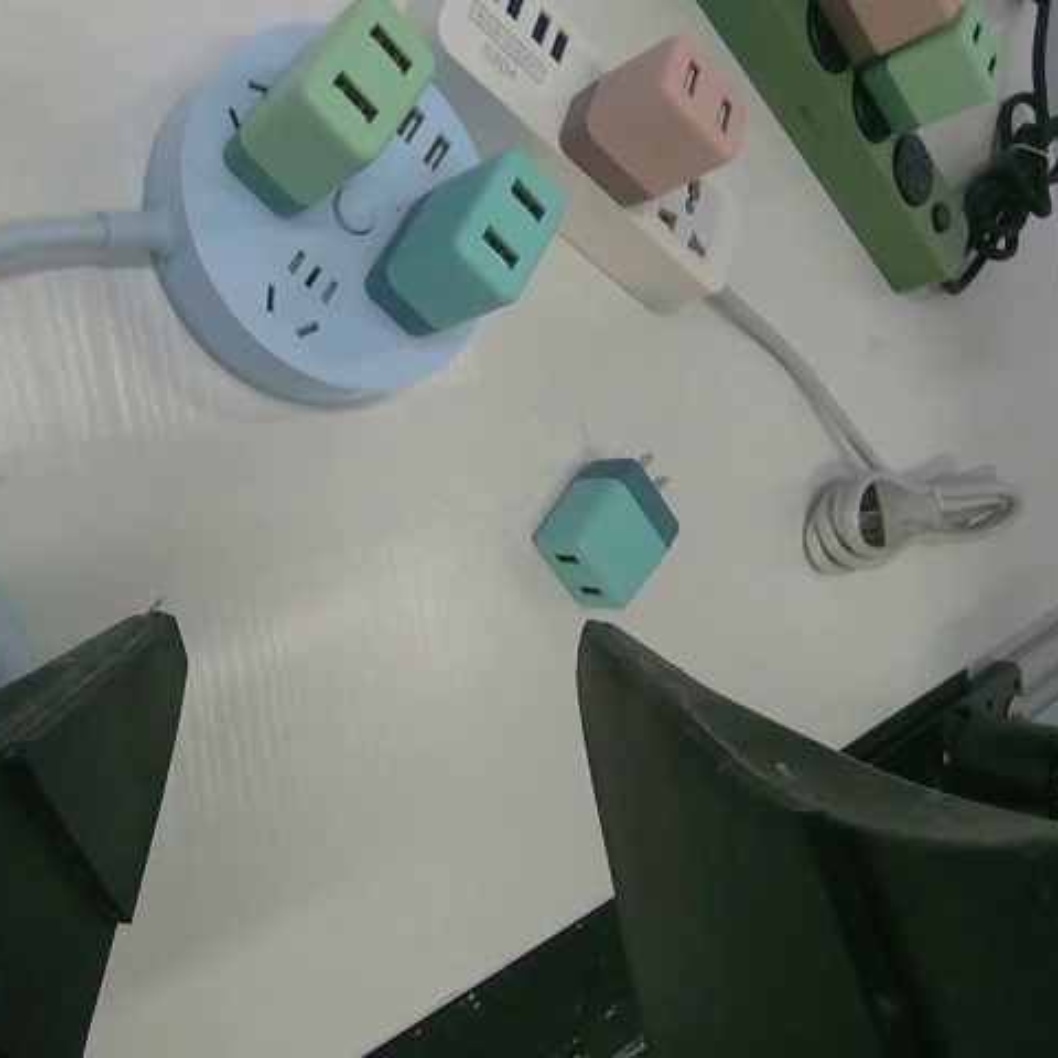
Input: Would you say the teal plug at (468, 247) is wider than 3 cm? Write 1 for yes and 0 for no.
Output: 1
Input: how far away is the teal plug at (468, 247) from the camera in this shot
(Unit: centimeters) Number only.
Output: 22.0
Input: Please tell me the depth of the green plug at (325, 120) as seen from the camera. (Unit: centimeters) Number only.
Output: 19.8
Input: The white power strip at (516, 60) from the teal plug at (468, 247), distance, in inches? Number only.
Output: 4.4
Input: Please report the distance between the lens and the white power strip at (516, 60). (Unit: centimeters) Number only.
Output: 28.7
